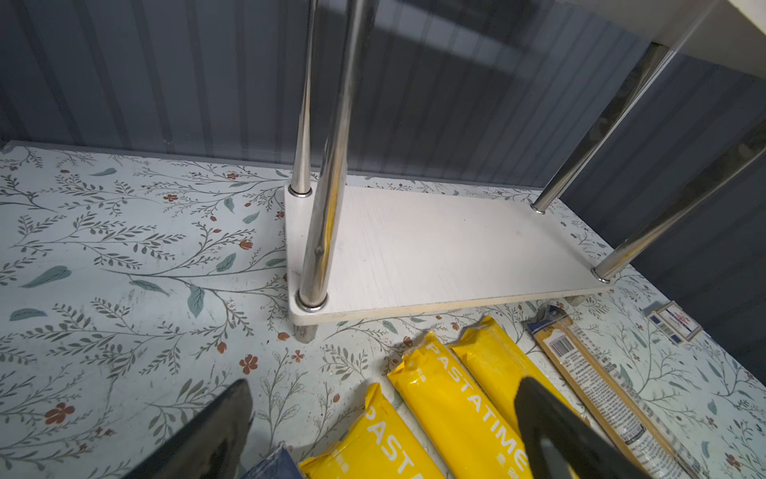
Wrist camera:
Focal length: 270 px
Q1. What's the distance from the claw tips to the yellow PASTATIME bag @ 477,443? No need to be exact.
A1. 8 in

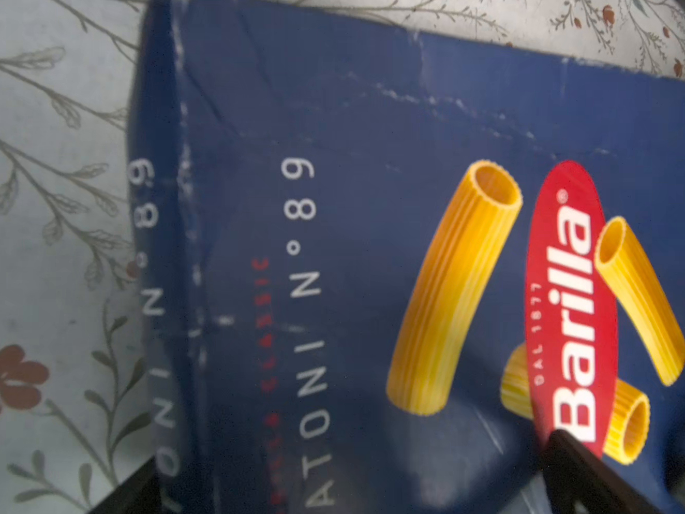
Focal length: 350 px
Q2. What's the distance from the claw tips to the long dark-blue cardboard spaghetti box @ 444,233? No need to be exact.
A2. 2 in

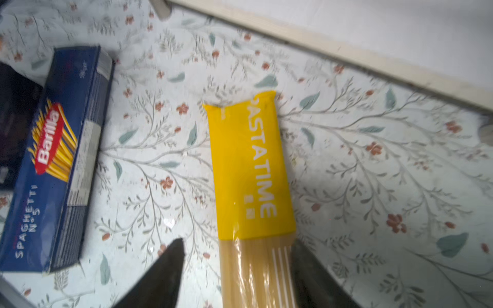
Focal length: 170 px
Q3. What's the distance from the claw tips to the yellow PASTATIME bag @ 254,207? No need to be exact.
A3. 3 in

